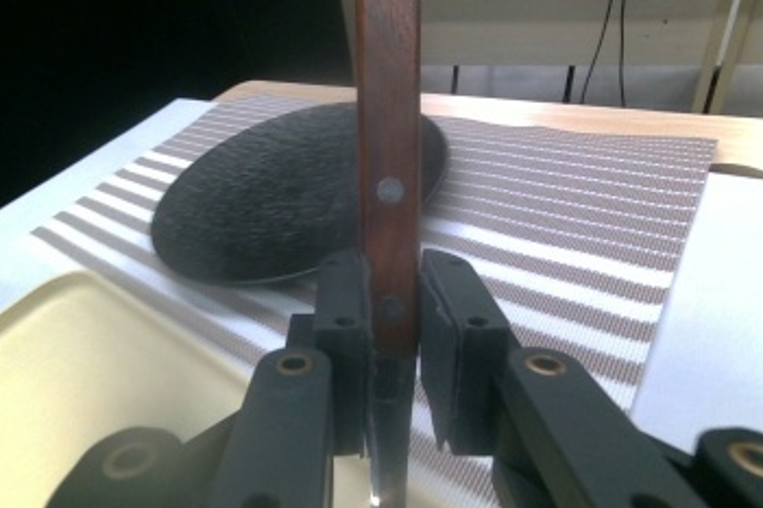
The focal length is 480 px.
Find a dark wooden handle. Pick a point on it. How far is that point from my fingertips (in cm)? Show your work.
Where the fingertips would meet: pixel (385, 288), depth ~ 11.2 cm
Dark wooden handle: pixel (382, 66), depth ~ 9.0 cm
Forward = object depth - fingertip depth = 9.0 - 11.2 = -2.2 cm
Right of the fingertips ~ -0.2 cm
Down from the fingertips ~ -4.3 cm
Distance = sqrt(forward**2 + right**2 + down**2) = sqrt((-2.2)**2 + (-0.2)**2 + (-4.3)**2) = 4.8 cm
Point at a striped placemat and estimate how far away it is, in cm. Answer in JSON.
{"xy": [561, 208], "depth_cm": 26.8}
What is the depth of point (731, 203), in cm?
23.9
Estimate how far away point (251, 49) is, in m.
1.02
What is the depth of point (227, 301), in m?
0.28
